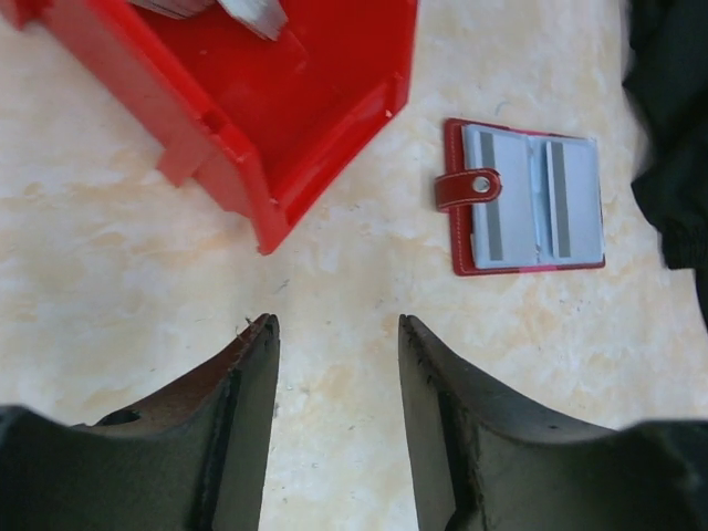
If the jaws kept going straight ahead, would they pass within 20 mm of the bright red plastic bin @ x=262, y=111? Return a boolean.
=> False
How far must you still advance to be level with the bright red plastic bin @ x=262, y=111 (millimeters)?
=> 144 mm
